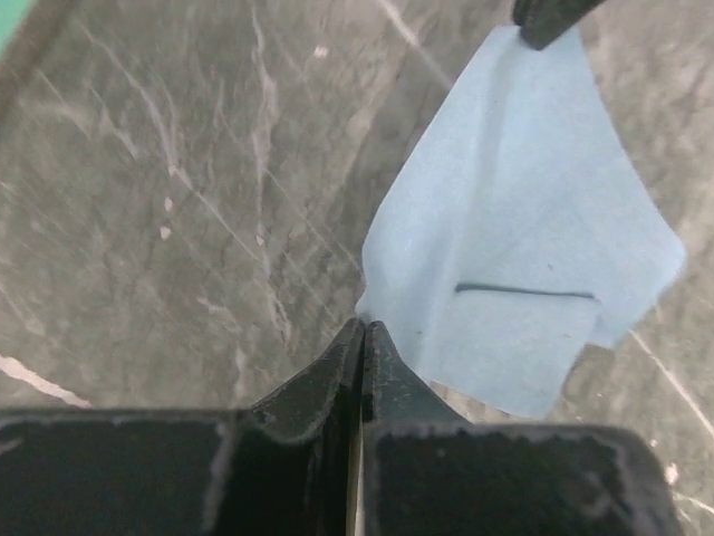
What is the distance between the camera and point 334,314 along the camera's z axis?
0.189 meters

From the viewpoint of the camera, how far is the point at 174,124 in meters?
0.190

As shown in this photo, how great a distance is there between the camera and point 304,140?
0.630 feet

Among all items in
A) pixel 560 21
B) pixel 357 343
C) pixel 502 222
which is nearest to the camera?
pixel 357 343

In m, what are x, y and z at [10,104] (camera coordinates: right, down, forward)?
(-0.129, -0.061, 0.186)

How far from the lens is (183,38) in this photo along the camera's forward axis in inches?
7.55

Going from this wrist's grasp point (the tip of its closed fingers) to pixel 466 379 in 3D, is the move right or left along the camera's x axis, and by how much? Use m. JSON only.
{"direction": "right", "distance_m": 0.041}

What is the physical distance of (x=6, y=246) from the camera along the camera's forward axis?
0.604 ft

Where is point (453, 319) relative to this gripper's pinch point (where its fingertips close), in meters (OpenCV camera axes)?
(0.034, 0.001, 0.033)

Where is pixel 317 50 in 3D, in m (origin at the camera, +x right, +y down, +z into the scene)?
(-0.016, -0.087, 0.194)

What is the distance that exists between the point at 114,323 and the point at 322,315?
0.078 metres

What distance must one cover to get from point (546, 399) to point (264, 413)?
147 mm

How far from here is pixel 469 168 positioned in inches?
6.35

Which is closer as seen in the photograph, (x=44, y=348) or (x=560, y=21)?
(x=560, y=21)

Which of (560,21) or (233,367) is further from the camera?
(233,367)

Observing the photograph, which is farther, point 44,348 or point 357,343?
point 44,348

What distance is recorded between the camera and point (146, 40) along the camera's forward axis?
19.1 cm

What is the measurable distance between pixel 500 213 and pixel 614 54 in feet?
0.308

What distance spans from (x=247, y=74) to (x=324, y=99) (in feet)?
0.103

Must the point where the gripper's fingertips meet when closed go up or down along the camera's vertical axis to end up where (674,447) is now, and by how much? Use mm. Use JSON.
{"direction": "down", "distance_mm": 57}

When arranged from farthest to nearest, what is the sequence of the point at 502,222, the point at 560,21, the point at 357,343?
1. the point at 502,222
2. the point at 560,21
3. the point at 357,343

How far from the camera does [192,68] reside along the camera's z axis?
0.628ft

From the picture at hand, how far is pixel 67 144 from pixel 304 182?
8.9 cm

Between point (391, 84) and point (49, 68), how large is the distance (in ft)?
0.428

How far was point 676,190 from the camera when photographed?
19.9 cm

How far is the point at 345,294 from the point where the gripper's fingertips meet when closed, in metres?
0.042

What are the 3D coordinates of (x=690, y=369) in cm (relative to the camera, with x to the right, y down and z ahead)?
(14.2, 4.3, 19.5)
